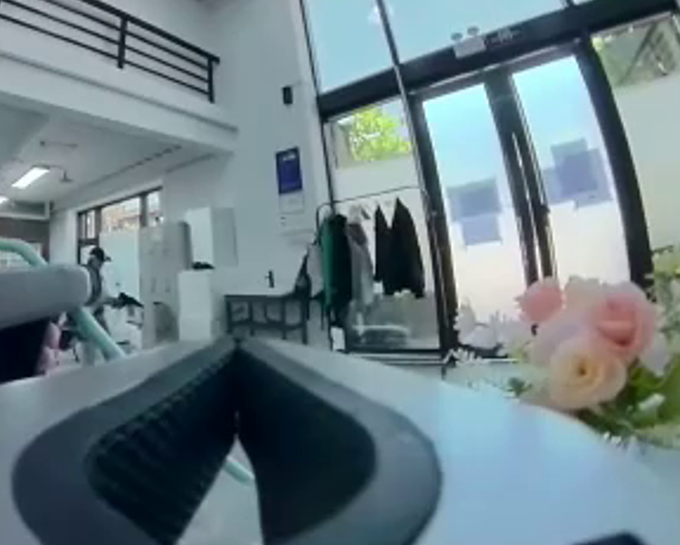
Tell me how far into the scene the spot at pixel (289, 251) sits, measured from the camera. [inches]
140.2 inches.
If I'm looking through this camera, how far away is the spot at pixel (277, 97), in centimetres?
345.1 centimetres.
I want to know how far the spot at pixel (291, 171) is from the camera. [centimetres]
347.6 centimetres.
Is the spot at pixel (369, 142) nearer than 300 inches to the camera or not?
Yep.
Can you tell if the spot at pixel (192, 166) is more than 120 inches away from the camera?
Yep.
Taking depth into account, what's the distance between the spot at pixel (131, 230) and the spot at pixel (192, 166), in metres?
1.934 metres.
